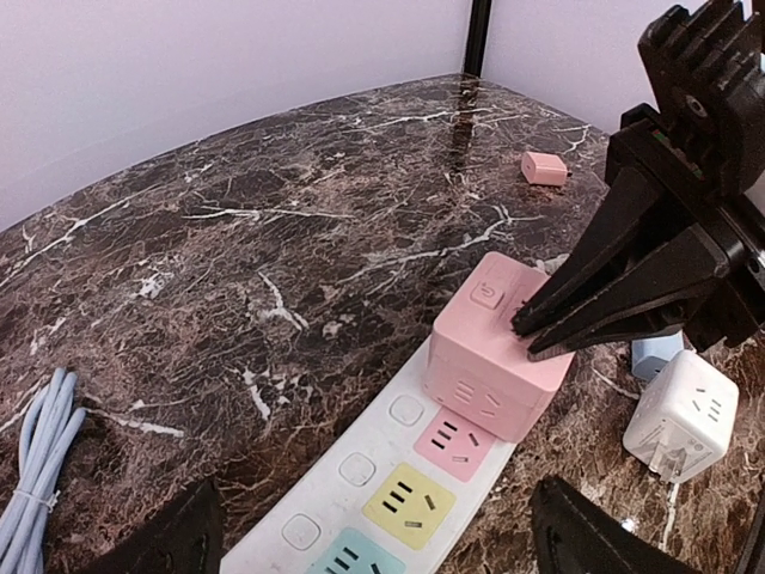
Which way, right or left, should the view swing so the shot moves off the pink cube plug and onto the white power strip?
left
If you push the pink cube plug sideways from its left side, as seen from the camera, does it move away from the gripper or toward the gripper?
away from the gripper
